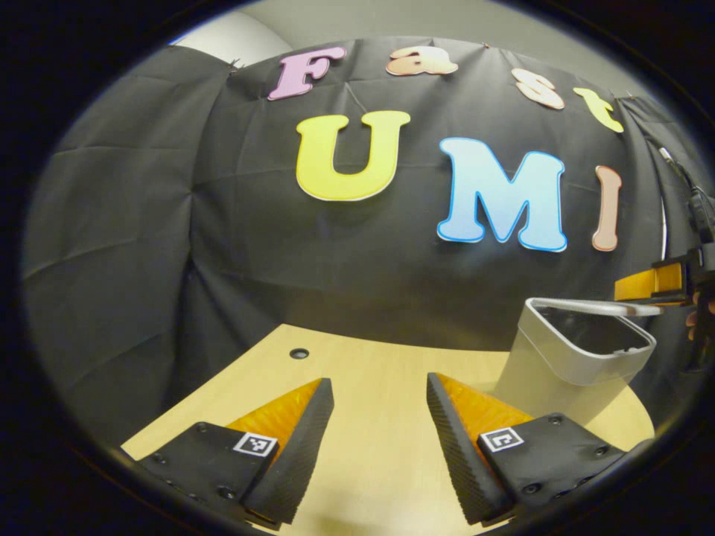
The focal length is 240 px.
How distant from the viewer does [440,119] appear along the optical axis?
0.526m

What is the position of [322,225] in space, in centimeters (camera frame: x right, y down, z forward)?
(-9.9, -13.7, 65.9)

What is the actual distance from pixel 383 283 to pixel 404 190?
0.293 m

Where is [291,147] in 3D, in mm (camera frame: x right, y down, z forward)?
(-214, -430, 646)

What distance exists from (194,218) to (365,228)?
0.675m

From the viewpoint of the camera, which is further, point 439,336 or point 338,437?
point 439,336

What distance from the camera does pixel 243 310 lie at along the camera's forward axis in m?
0.793

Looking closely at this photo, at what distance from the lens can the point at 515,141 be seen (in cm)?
47.4

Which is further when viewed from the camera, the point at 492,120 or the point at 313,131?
the point at 313,131

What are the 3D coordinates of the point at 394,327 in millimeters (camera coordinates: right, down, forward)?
(108, 199, 679)

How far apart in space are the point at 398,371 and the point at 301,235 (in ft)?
1.672

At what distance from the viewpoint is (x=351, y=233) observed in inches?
25.35

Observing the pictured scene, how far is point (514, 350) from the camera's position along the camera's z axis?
0.337 metres

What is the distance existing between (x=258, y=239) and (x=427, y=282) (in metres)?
0.541

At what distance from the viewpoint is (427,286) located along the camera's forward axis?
62.3 cm

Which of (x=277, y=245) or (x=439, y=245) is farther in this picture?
(x=277, y=245)

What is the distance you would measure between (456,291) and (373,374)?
1.100ft

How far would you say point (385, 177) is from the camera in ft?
1.941

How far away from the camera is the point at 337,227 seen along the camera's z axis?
2.134ft

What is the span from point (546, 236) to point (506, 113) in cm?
43.9

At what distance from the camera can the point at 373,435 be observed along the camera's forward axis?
35.0cm
